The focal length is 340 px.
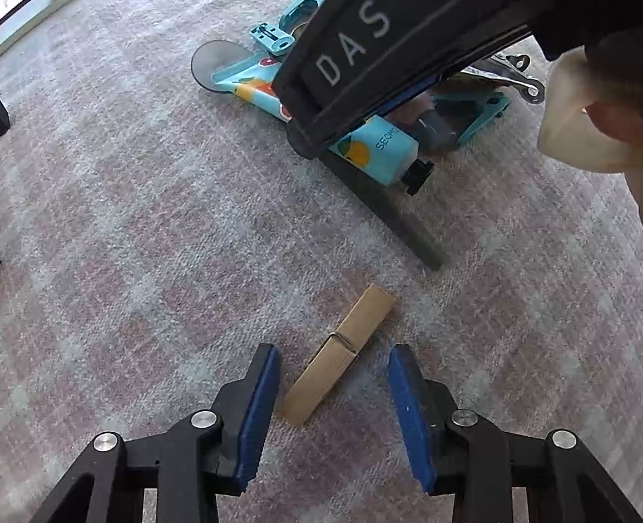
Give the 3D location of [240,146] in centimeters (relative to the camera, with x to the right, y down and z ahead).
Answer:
(-3.8, -5.3, 14.9)

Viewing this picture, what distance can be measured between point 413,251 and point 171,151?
0.122 m

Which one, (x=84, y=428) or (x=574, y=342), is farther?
(x=574, y=342)

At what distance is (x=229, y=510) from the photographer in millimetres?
108

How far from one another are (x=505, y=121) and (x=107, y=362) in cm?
24.1

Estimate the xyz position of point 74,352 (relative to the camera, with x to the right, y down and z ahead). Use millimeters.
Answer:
(-110, 40, 119)

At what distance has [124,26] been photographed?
17.4 centimetres

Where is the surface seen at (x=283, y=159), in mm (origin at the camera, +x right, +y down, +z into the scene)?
(-17, -46, 150)

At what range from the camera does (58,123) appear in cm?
14.9

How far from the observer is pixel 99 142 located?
0.147m

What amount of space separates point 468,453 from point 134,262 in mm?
140

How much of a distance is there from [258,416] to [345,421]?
0.049 m

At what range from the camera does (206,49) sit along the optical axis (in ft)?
0.496

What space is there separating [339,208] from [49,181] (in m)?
0.159

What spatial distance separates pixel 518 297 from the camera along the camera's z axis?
14.0cm

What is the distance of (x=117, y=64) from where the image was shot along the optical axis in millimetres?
163

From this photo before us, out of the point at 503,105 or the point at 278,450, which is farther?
the point at 503,105

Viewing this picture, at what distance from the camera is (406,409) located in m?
0.087

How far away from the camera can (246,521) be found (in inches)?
4.22

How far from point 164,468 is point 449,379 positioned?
112 millimetres

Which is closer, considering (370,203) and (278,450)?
(278,450)
